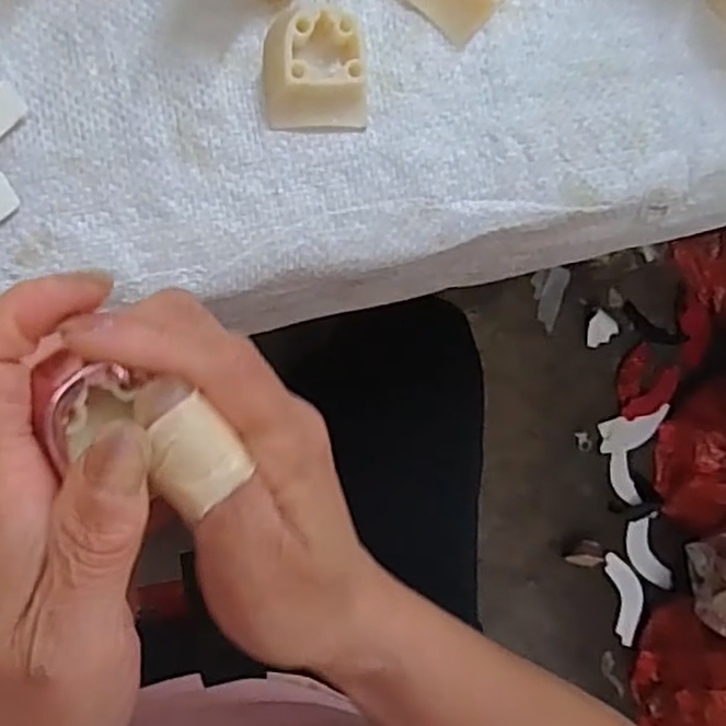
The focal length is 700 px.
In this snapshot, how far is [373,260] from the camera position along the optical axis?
0.28m

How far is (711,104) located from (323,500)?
0.812 feet

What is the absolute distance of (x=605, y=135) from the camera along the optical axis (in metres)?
0.31

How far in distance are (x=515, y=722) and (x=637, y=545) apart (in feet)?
3.33

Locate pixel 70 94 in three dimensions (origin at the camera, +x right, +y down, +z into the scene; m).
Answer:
(-0.107, -0.098, 0.237)

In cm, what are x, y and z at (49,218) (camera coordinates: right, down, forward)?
(-11.3, -5.2, 23.3)

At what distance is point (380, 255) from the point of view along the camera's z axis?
280 millimetres

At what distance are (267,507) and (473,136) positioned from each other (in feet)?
0.60

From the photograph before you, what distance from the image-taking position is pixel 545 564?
112.7 centimetres

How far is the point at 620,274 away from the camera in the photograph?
1149mm

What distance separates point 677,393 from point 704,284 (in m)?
0.17

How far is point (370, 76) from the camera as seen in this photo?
276mm

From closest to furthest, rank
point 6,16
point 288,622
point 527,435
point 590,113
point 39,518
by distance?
point 39,518
point 288,622
point 6,16
point 590,113
point 527,435

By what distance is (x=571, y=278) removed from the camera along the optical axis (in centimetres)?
112.8

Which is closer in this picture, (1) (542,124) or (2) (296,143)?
(2) (296,143)

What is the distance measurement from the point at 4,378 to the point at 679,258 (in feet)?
3.86

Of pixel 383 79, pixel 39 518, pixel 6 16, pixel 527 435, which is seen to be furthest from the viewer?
pixel 527 435

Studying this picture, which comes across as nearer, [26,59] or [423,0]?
[26,59]

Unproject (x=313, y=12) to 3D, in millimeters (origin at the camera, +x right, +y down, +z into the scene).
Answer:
(-19, -126, 250)

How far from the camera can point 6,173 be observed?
22.6 cm

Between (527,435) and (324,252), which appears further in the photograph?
(527,435)

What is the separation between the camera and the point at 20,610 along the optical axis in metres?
0.14

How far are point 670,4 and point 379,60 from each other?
0.421ft
